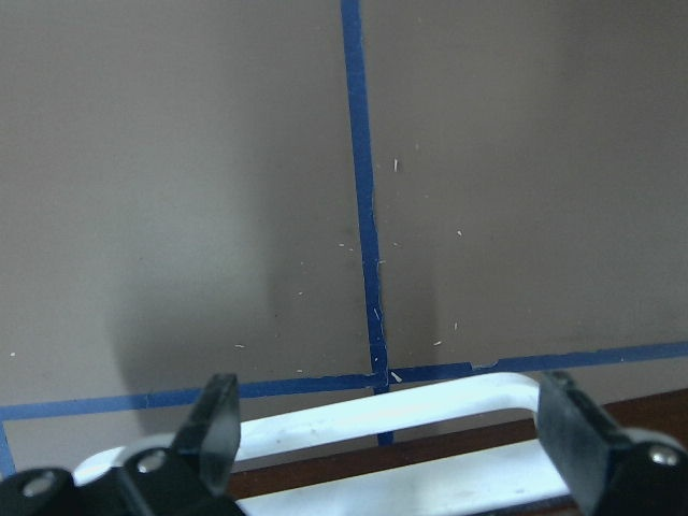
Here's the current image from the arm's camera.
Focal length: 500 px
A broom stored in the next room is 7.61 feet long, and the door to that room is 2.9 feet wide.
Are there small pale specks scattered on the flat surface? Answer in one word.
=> Yes
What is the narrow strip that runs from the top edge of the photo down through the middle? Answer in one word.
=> Tape
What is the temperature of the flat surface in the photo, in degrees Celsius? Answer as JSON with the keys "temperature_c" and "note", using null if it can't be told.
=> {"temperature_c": null, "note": "The temperature can't be told from a photo."}
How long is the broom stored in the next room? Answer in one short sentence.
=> The broom is 7.61 feet long.
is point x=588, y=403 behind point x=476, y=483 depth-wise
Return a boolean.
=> False
